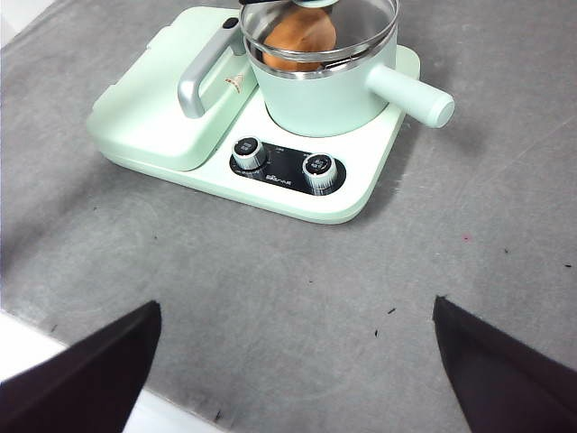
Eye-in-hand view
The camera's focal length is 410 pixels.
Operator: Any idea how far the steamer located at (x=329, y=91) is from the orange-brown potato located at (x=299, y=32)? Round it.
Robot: 7 centimetres.
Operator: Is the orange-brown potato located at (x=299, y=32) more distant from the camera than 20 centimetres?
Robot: Yes.
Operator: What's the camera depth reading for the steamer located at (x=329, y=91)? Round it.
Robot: 39 centimetres.
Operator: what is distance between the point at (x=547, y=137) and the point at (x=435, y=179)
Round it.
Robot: 13 centimetres.
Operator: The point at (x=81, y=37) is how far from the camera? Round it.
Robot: 77 centimetres.
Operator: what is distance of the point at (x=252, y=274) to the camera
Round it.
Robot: 43 centimetres.
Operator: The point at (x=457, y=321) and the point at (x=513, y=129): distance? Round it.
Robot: 44 centimetres.
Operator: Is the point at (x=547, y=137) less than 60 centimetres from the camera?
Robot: Yes.
